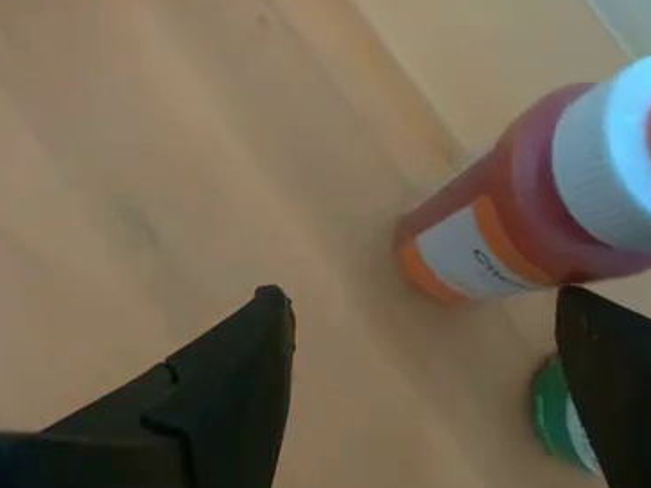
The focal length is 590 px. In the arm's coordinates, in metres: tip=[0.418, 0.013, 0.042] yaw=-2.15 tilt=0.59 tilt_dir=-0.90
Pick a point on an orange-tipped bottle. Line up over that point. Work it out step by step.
Orange-tipped bottle: pixel (623, 174)
Going straight down, the gripper lands at: (368, 313)
Gap right in the picture: about 0.017 m
Gap up in the picture: about 0.017 m
Picture right, in the arm's axes = (cos(yaw), sin(yaw)) = (cos(-2.15), sin(-2.15)) = (-0.547, -0.837)
Picture up, in the arm's axes = (-sin(yaw), cos(yaw)) = (0.837, -0.547)
Move = gap right * picture right + gap up * picture up = 0.017 * (-0.547, -0.837) + 0.017 * (0.837, -0.547) = (0.005, -0.024) m
New position = tip + move = (0.418, 0.013) + (0.005, -0.024) = (0.423, -0.011) m
Distance to move = sqrt(0.005^2 + (-0.024)^2) = 0.025 m
Already lined up (within 0.02 m)? 0.025 >= 0.02, so no
